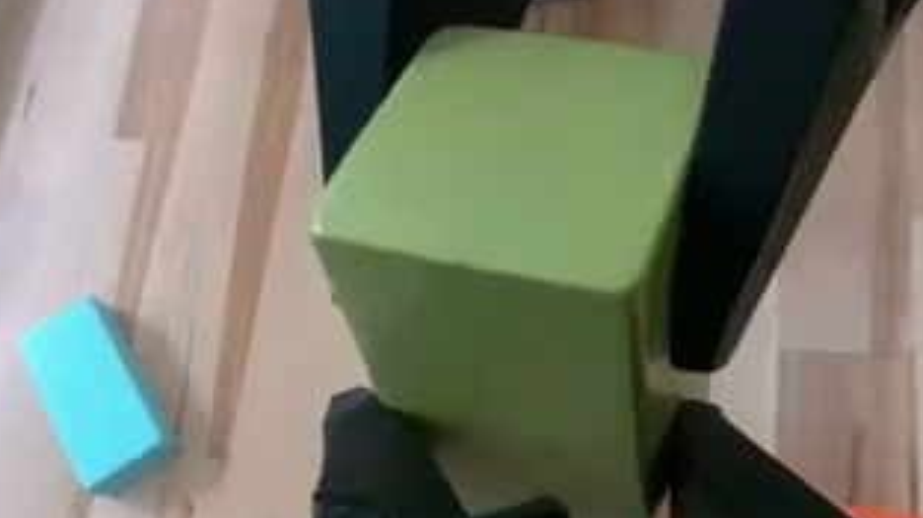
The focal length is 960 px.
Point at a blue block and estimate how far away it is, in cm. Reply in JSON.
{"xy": [96, 392], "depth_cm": 30.9}
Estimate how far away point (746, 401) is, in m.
0.301
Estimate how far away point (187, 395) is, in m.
0.320
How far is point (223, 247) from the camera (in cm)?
33.8
